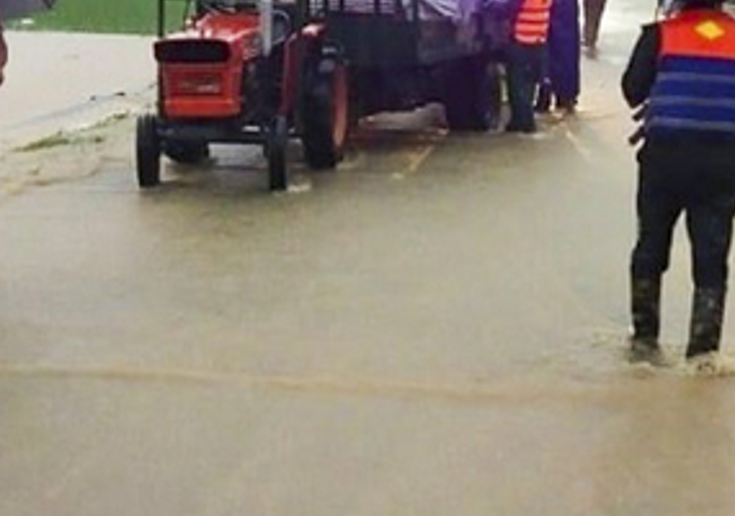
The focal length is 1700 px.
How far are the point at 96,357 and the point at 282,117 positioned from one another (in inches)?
206

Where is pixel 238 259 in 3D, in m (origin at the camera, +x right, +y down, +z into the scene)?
(-0.72, 0.01, 9.61)

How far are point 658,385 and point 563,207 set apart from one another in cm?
500

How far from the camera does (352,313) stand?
824cm

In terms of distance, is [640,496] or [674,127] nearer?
[640,496]

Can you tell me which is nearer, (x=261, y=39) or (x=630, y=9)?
(x=261, y=39)

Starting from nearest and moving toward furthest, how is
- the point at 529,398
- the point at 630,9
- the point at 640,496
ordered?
the point at 640,496 < the point at 529,398 < the point at 630,9

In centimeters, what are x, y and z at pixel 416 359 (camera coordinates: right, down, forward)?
(21, 44, 733)

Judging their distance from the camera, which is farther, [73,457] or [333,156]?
[333,156]

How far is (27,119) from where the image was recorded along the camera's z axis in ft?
64.7

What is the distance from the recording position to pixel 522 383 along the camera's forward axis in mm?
6963

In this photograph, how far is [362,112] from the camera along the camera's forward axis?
15.0 meters

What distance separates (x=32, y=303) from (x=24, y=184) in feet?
14.1

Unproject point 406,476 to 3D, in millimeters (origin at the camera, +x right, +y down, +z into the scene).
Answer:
(132, 734, 5752)

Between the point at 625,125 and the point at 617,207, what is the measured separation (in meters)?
5.89

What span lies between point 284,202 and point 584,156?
405cm

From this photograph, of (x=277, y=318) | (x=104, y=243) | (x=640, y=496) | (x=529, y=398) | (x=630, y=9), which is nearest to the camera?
(x=640, y=496)

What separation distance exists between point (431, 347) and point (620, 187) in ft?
18.7

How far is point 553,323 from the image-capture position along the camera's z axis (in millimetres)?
8077

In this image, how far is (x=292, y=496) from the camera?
5522 millimetres

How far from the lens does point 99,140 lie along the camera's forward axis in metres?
15.6

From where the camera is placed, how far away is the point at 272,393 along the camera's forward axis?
6.74 metres

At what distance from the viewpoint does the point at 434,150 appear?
15007 mm
